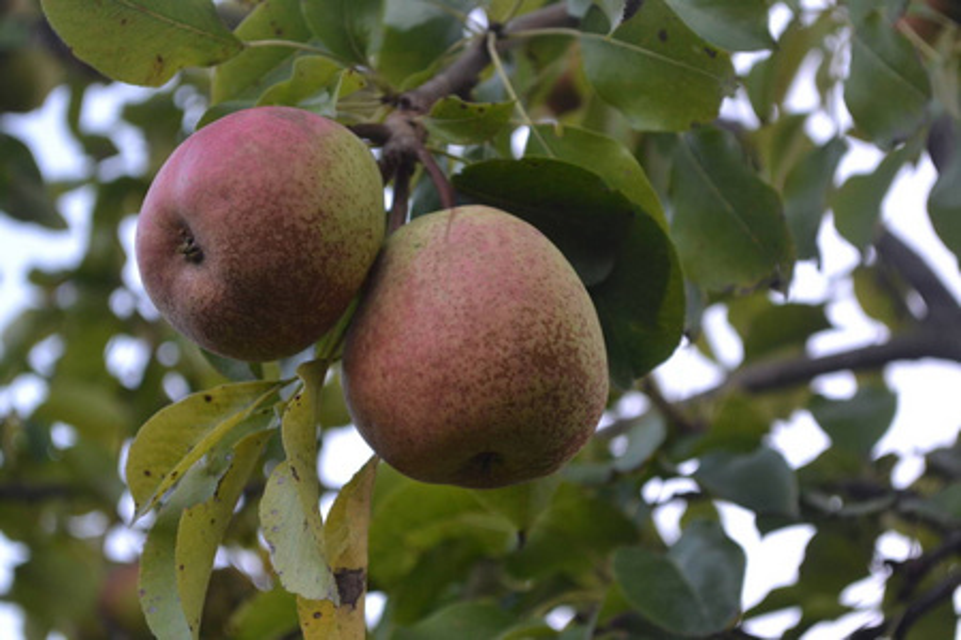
How big is the fruit cluster along its longest side? Roughly is fine.
About 13 centimetres

Please, the length of the green leaf at (300, 498)? Roughly is fine.
About 6 centimetres

How wide is the red-blushed pear at (475, 353), for grasping purposes? Roughly is fine.
About 7 centimetres

Please compare the red-blushed pear at (475, 353) and the twig at (400, 197) and say which is nearer to the camera.
The red-blushed pear

Need depth of the fruit cluster from the camera. Roughly is fine.
About 45 centimetres

